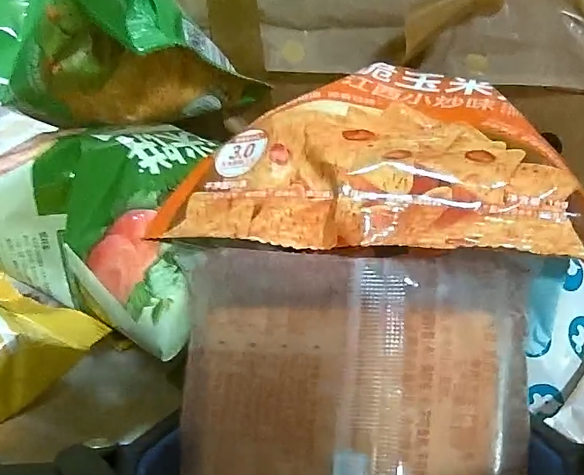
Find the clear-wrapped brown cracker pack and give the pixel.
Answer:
(355, 365)

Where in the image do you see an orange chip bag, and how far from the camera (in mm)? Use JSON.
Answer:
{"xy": [394, 180], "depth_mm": 148}

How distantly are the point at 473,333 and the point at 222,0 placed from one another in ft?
0.696

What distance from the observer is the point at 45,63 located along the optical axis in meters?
0.195

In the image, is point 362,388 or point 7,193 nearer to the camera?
point 362,388

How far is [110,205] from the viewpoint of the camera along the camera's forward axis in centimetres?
18.7

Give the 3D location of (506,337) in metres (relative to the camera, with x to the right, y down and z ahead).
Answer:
(0.043, 0.020, 0.110)

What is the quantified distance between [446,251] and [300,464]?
0.053 metres

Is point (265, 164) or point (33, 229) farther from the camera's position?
point (33, 229)

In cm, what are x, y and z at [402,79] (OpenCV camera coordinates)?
(3.8, -5.7, 19.7)

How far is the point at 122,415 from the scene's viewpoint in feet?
0.689

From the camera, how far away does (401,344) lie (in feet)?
0.364

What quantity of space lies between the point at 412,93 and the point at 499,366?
110mm

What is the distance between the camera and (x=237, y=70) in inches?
10.77

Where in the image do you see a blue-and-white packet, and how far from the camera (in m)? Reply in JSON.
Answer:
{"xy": [564, 334], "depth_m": 0.174}

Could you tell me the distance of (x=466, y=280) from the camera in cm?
11.5

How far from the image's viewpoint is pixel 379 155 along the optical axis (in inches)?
6.16

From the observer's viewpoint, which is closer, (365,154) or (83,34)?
(365,154)

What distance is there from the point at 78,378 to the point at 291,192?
0.138 m

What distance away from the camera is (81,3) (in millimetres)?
184
